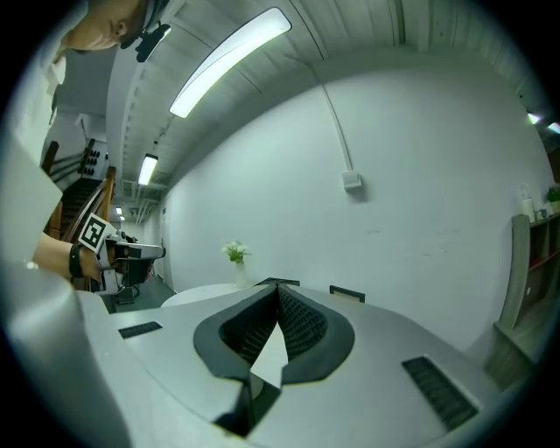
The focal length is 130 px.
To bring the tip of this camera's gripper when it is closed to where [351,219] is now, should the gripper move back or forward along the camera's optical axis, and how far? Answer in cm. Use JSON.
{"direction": "forward", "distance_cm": 51.2}

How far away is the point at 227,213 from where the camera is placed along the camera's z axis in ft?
3.761

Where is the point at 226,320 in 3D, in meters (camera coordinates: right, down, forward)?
(-0.028, 0.052, 0.057)

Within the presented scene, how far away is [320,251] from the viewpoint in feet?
2.273

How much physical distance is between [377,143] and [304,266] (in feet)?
2.621

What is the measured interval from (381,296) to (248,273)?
2.864ft

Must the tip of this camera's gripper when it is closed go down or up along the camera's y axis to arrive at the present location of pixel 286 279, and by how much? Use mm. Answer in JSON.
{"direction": "down", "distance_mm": 284}

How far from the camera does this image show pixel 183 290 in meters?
1.774

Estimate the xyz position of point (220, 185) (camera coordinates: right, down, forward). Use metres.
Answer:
(-0.591, -0.354, 1.238)

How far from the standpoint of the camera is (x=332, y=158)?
2.227 feet

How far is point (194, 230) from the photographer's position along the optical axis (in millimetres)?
1521

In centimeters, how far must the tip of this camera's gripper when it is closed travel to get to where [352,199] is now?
65.6

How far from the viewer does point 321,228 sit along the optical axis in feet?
2.292

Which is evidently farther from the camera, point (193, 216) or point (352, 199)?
point (193, 216)

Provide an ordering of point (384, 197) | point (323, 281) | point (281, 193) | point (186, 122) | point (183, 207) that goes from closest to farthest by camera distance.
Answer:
point (384, 197) → point (323, 281) → point (281, 193) → point (186, 122) → point (183, 207)

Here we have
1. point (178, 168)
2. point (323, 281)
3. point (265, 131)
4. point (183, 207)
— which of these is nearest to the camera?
point (323, 281)

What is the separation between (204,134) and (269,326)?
229.8cm

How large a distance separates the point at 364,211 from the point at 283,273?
0.587 m

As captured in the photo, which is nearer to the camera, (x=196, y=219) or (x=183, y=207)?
(x=196, y=219)

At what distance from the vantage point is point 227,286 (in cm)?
83.5

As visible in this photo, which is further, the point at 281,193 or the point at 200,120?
the point at 200,120

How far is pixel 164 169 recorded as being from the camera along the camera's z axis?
2.184 m

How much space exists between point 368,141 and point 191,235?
6.737 feet

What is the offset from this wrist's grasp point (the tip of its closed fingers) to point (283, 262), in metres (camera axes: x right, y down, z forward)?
(0.027, 0.211, 0.707)

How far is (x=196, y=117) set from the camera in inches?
49.52

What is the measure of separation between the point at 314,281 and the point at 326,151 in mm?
750

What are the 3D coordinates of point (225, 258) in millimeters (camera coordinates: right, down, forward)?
(-500, 343, 1137)
